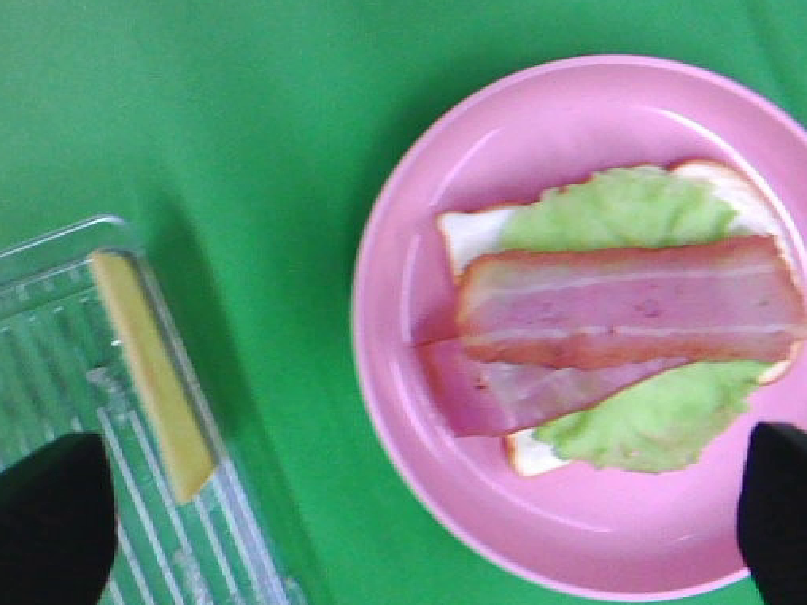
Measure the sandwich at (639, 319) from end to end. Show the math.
Actual size ~ 15.0 cm
Edge pixels: (428, 376), (798, 278)
Size in the image = sqrt((798 - 428)**2 + (376 - 278)**2) = 383 px
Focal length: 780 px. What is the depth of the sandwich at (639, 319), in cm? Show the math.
Depth = focal length * actual size / size in the image = 780 * 15.0 / 383 = 30.5 cm
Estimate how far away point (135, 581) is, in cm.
31.8
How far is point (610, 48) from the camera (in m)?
0.33
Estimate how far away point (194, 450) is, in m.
0.26
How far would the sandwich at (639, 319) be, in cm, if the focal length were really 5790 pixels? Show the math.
Depth = focal length * actual size / size in the image = 5790 * 15.0 / 383 = 226.8 cm
